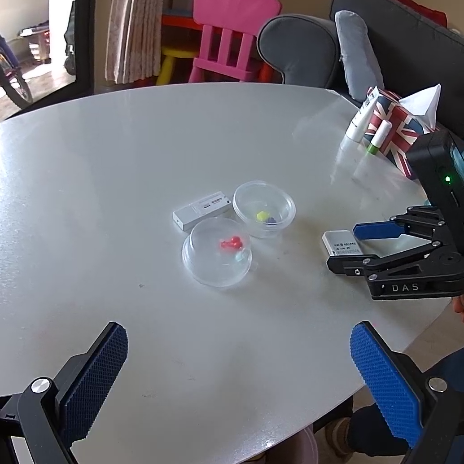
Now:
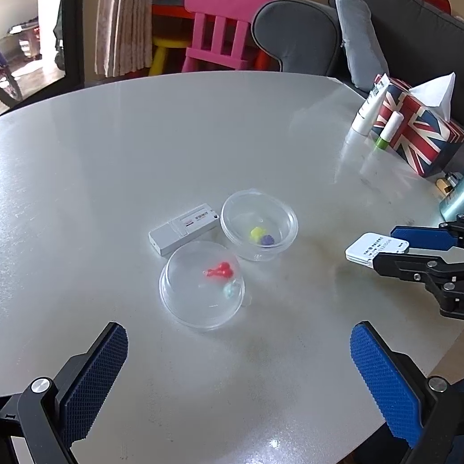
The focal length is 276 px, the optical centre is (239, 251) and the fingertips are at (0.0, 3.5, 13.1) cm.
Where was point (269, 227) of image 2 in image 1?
[272, 212]
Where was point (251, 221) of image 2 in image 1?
[257, 207]
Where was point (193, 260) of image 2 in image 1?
[210, 234]
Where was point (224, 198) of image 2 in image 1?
[234, 187]
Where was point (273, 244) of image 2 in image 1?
[276, 222]
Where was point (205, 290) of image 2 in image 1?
[220, 257]
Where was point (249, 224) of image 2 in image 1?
[256, 209]
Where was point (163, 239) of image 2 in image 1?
[185, 217]
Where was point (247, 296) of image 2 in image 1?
[254, 263]
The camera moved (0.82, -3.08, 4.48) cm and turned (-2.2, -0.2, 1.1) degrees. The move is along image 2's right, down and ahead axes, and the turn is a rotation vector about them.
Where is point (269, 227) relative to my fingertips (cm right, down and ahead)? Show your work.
In image 1: (272, 212)
Lens distortion: small
Corrected for the turn = (272, 212) rotated by (2.2, 0.2, -1.1) degrees = (272, 200)
Disparity in y = 200 − 227 = -27 px
Pixels from centre = 200 − 251 = -51 px
Depth = (focal length × move down − pixels from centre × move ahead) / disparity = (276 × (-3.08) − (-51) × 4.48) / (-27) = (-850.08 − (-228.48)) / (-27) = -621.6 / (-27) = 23.0 cm
Right of the camera = (x − centre x) × depth / focal length = (269 − 239) × 23.0 / 276 = 2.5 cm
Down from the camera = (y − centre y) × depth / focal length = (227 − 251) × 23.0 / 276 = -2.0 cm
Offset = (right, down, depth) − fingertips = (2.5, -2.0, 23.0) − (0.0, 3.5, 13.1) = (2.5, -5.5, 9.9) cm
Would closing now pinch that exact spot? no
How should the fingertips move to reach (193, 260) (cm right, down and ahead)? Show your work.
In image 1: (210, 234)
Lens distortion: small
Corrected for the turn = (210, 234) rotated by (2.2, 0.2, -1.1) degrees = (210, 224)
Disparity in y = 224 − 260 = -36 px
Pixels from centre = 224 − 251 = -27 px
Depth = (focal length × move down − pixels from centre × move ahead) / disparity = (276 × (-3.08) − (-27) × 4.48) / (-36) = (-850.08 − (-120.96)) / (-36) = -729.12 / (-36) = 20.3 cm
Right of the camera = (x − centre x) × depth / focal length = (193 − 239) × 20.3 / 276 = -3.4 cm
Down from the camera = (y − centre y) × depth / focal length = (260 − 251) × 20.3 / 276 = 0.7 cm
Offset = (right, down, depth) − fingertips = (-3.4, 0.7, 20.3) − (0.0, 3.5, 13.1) = (-3.4, -2.8, 7.2) cm
Would closing now pinch that exact spot? no
